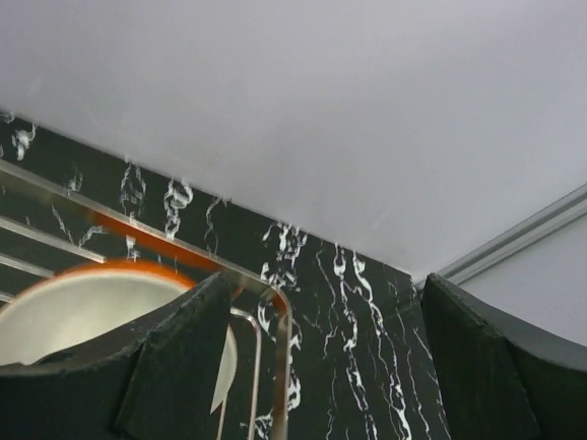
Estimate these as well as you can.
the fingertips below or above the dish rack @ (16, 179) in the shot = Below
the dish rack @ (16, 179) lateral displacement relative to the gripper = Left 24 centimetres
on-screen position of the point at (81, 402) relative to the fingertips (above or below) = Below
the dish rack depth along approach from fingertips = 15 centimetres
